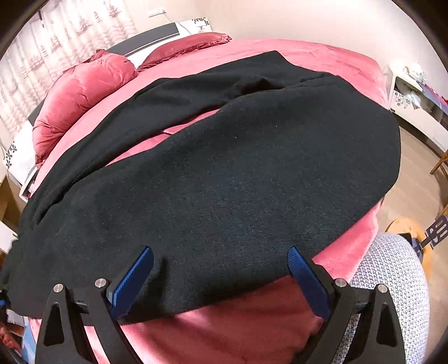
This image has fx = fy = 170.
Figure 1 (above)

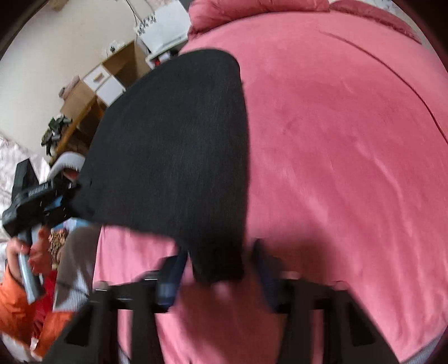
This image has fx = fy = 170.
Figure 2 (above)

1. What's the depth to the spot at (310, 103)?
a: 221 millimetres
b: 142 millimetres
b: 142 millimetres
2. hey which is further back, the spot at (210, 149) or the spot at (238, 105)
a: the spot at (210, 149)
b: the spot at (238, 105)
b: the spot at (238, 105)
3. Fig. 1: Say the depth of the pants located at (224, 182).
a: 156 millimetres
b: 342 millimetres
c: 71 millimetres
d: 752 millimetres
a: 156 millimetres
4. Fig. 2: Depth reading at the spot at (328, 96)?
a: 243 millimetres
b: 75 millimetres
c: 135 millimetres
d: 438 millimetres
c: 135 millimetres
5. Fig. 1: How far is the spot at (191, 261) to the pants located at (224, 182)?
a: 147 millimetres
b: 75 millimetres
b: 75 millimetres
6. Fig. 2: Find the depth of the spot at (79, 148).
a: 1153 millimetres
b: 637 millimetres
a: 1153 millimetres
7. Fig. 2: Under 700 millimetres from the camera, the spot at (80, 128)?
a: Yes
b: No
b: No
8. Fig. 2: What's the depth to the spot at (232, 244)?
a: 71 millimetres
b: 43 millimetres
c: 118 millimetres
c: 118 millimetres
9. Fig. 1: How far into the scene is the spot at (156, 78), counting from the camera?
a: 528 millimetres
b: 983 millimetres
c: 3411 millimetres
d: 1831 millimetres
a: 528 millimetres
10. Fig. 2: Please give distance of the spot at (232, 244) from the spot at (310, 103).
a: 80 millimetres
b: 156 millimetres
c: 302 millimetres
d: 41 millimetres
b: 156 millimetres
